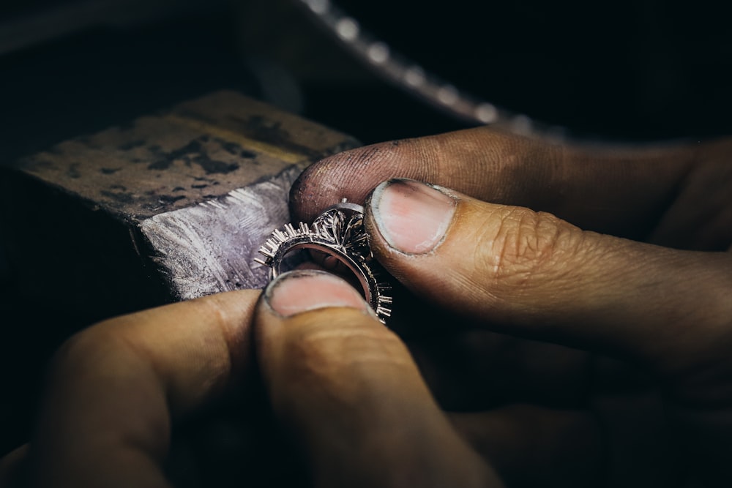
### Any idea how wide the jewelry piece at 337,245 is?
roughly 0.8 in

